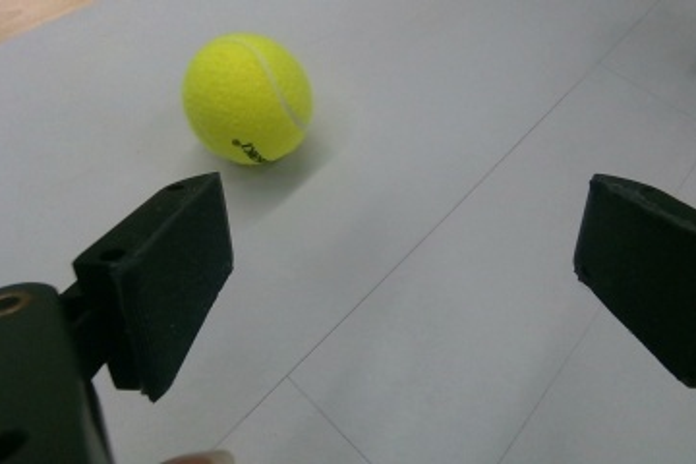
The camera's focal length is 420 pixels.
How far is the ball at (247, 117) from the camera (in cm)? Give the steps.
True size: about 6.3 cm
Edges: (247, 33), (247, 165)
Size in the image = 165 - 33 = 132 px
Distance from the camera = focal length * true size / size in the image = 420 * 6.3 / 132 = 20.0 cm
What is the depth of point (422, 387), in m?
0.19
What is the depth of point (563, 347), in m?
0.20
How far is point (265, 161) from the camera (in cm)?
22.5
